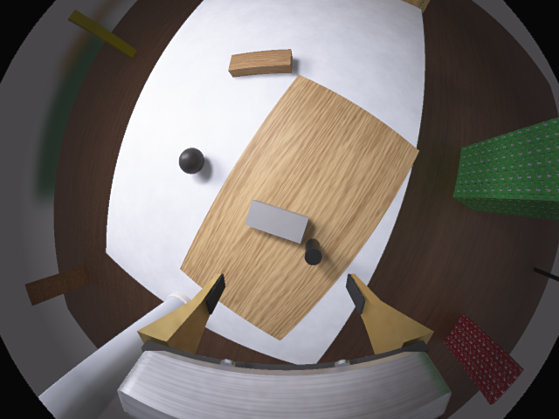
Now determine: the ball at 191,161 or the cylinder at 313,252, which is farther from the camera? I think the ball.
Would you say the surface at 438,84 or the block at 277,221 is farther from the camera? The surface at 438,84 is more distant.
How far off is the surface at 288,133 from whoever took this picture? About 13.9in from the camera.
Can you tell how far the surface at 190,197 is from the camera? Roughly 15.6in from the viewpoint.
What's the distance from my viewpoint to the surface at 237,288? Around 15.5in.
